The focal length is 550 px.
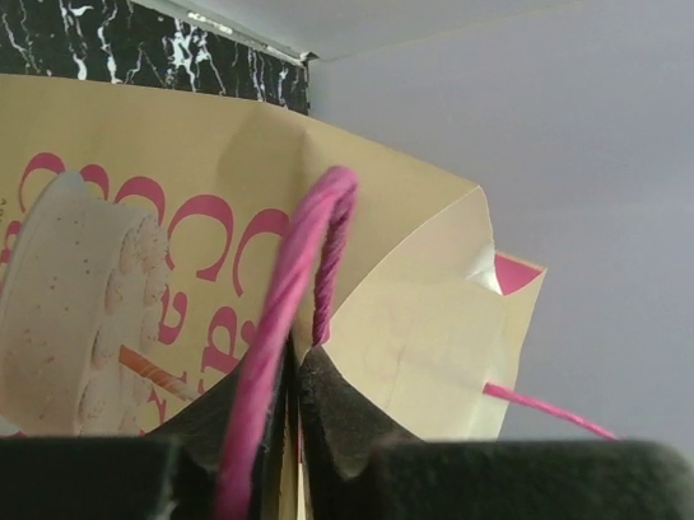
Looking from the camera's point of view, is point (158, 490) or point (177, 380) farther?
point (177, 380)

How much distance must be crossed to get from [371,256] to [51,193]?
12.6 centimetres

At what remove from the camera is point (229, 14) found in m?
0.602

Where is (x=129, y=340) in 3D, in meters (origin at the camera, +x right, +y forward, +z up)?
(-0.067, 0.164, -0.025)

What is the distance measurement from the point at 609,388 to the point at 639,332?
78 millimetres

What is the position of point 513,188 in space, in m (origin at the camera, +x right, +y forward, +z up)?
(0.208, 0.716, 0.090)

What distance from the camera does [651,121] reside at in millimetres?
651

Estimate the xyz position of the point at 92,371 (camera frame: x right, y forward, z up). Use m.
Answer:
(-0.080, 0.165, -0.035)

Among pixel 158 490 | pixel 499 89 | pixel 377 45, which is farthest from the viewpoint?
pixel 377 45

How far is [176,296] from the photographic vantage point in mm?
161

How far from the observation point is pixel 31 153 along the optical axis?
0.200 metres

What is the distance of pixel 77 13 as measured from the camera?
1.372ft

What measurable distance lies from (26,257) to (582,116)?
651 millimetres

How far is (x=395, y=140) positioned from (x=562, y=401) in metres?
0.404

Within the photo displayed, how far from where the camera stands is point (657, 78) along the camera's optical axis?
2.118 ft

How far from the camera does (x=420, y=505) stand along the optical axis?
31 mm

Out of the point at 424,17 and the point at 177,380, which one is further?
the point at 424,17

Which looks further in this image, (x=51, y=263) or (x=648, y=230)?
(x=648, y=230)

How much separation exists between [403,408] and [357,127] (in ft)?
2.077

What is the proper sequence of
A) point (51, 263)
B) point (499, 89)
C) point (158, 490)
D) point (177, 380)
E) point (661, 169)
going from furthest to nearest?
point (499, 89), point (661, 169), point (51, 263), point (177, 380), point (158, 490)

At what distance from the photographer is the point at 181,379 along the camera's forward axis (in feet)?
0.506

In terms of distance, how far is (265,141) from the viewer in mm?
157

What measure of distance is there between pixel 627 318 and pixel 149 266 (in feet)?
2.124
